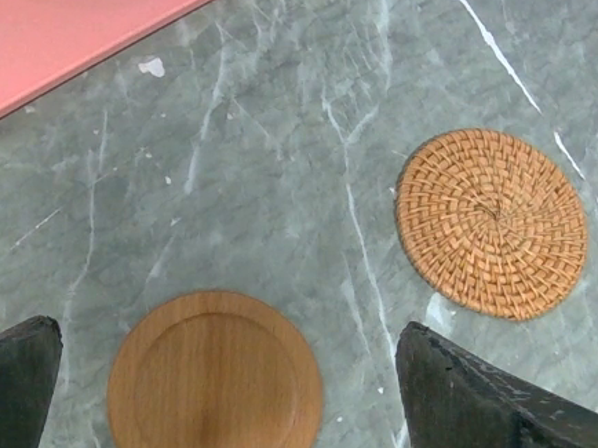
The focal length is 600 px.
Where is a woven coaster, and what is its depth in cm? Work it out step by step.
Pixel: (492, 224)
Endpoints: (401, 177), (582, 268)
Apparent size = sqrt((582 - 401)^2 + (268 - 177)^2) = 203 px
True size ≈ 10.0 cm
Distance from the camera = focal length * true size / apparent size = 600 * 10.0 / 203 = 29.6 cm
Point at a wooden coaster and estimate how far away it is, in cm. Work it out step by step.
Pixel: (215, 389)
Endpoints: (108, 399), (321, 399)
Apparent size = 321 - 108 = 213 px
True size ≈ 9.0 cm
Distance from the camera = focal length * true size / apparent size = 600 * 9.0 / 213 = 25.4 cm
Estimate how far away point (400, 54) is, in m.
0.32
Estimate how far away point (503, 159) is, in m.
0.30
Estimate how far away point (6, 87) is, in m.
0.28
